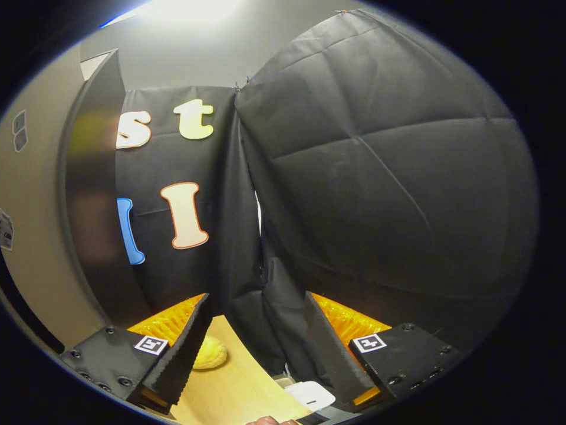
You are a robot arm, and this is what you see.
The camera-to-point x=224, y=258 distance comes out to 0.833 m.
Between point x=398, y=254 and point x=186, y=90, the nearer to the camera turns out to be point x=398, y=254.
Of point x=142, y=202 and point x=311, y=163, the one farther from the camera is point x=142, y=202.
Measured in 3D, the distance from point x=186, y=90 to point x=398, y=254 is 1.204 m.
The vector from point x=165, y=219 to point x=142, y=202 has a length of 0.127 m.
